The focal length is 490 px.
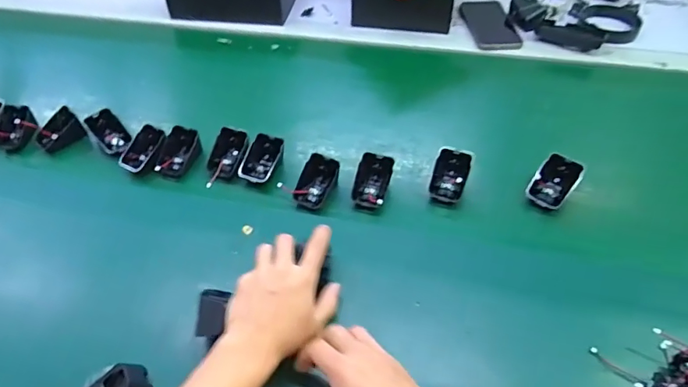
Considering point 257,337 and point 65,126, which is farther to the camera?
point 65,126

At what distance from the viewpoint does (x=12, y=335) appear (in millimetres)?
533

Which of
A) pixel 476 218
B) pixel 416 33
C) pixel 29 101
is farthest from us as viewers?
pixel 29 101

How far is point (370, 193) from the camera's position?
618 millimetres

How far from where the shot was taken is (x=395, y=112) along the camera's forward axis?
0.815 metres

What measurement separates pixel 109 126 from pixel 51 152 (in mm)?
96

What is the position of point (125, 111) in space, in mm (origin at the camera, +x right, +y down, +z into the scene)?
(-723, -270, 1564)

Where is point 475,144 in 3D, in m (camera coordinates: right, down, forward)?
(0.212, -0.080, 0.800)

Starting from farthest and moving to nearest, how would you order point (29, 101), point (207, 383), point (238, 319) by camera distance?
point (29, 101) → point (238, 319) → point (207, 383)

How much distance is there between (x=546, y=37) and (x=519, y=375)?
0.614m

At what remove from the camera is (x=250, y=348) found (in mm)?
426

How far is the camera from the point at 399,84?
3.021ft

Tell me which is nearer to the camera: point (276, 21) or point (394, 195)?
point (394, 195)

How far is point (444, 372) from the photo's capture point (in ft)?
1.651

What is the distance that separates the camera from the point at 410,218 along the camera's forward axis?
62.1 centimetres

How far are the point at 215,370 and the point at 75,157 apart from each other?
1.499ft

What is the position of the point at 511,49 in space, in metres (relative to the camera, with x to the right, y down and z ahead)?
(0.287, -0.248, 0.848)

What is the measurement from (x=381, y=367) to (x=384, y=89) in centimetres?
60.7

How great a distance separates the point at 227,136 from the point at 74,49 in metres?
1.061

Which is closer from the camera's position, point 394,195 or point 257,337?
point 257,337

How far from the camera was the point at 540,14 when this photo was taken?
87.0cm

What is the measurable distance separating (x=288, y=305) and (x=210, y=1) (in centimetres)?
62.6

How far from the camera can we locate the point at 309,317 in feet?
1.539
